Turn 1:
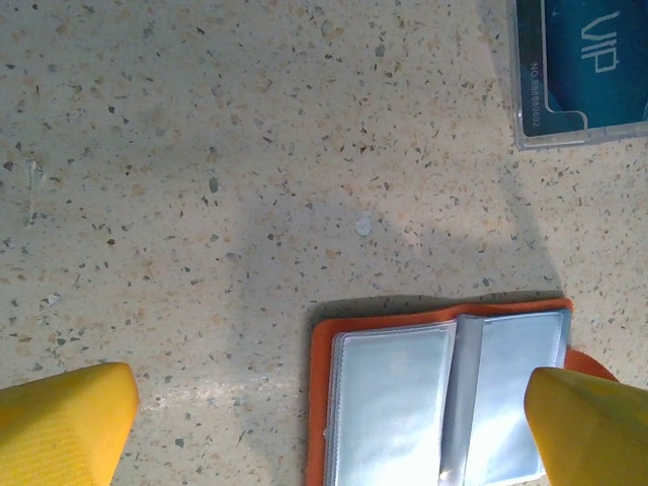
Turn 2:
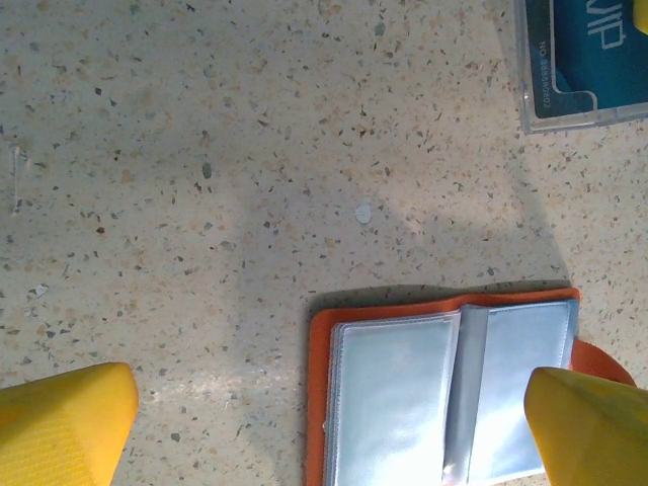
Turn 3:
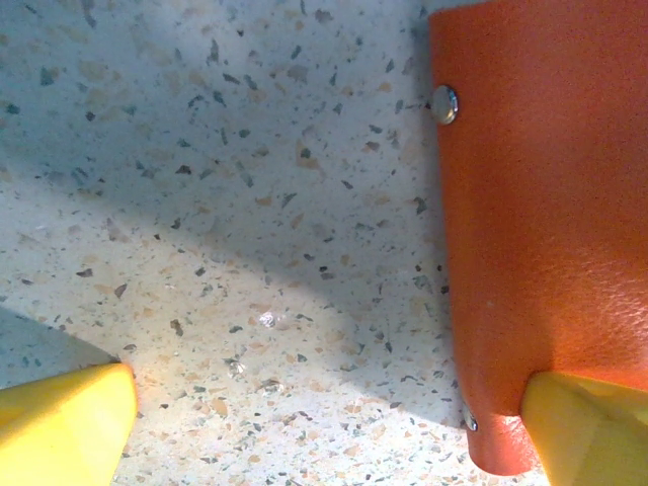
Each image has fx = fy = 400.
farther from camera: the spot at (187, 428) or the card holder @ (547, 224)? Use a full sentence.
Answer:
Out of the spot at (187, 428) and the card holder @ (547, 224), the one further from the camera is the spot at (187, 428).
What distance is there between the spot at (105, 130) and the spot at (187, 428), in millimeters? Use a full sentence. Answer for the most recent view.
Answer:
The spot at (187, 428) lies at a distance from the spot at (105, 130) of about 73mm.
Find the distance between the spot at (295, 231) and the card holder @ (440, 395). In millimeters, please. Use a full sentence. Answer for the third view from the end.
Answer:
Between the spot at (295, 231) and the card holder @ (440, 395), the distance is 102mm.
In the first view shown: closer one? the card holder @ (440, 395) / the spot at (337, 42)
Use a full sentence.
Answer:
Of the two, the card holder @ (440, 395) and the spot at (337, 42), the one nearest the camera is the spot at (337, 42).
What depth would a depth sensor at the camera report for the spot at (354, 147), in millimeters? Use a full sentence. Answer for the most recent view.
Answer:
The z-distance from the camera to the spot at (354, 147) is 76mm.
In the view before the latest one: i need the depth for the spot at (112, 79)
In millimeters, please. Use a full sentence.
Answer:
Seen from the camera, the spot at (112, 79) lies at a depth of 127mm.
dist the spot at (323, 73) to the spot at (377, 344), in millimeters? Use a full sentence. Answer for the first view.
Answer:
The spot at (323, 73) and the spot at (377, 344) sit about 111mm from each other.
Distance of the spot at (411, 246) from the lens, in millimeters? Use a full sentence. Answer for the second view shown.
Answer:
From where the picture was taken, the spot at (411, 246) is about 173mm away.
